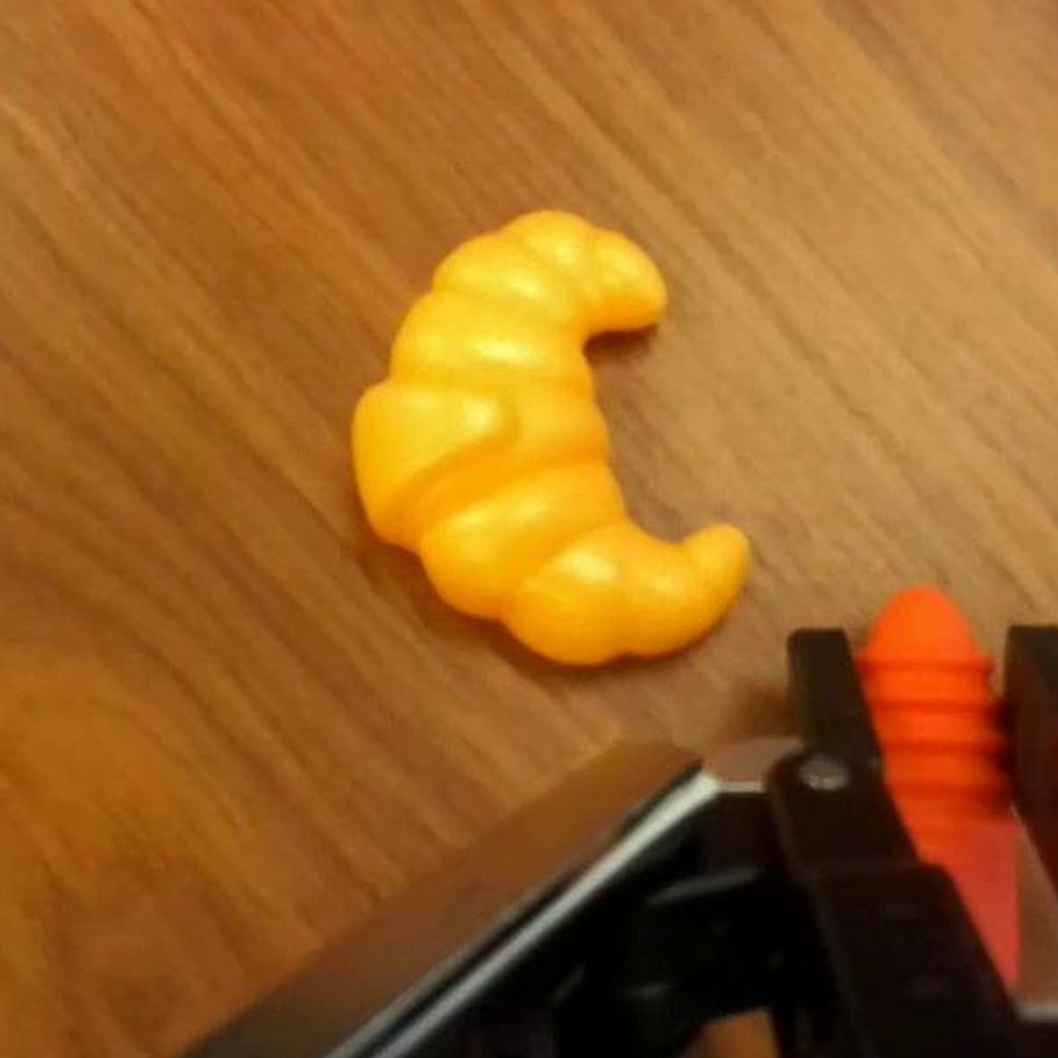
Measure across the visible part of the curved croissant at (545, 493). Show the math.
Actual span: about 6.1 cm
Opposite edges: (464, 245), (600, 660)
Span in pixels = sqrt((600 - 464)^2 + (660 - 245)^2) = 437 px
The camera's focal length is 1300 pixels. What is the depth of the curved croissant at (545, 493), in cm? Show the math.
Depth = focal length * actual span / span in pixels = 1300 * 6.1 / 437 = 18.1 cm
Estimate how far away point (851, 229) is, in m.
0.20
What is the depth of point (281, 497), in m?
0.19
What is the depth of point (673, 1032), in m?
0.12
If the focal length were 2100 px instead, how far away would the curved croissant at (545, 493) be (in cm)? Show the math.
Depth = focal length * actual span / span in pixels = 2100 * 6.1 / 437 = 29.3 cm
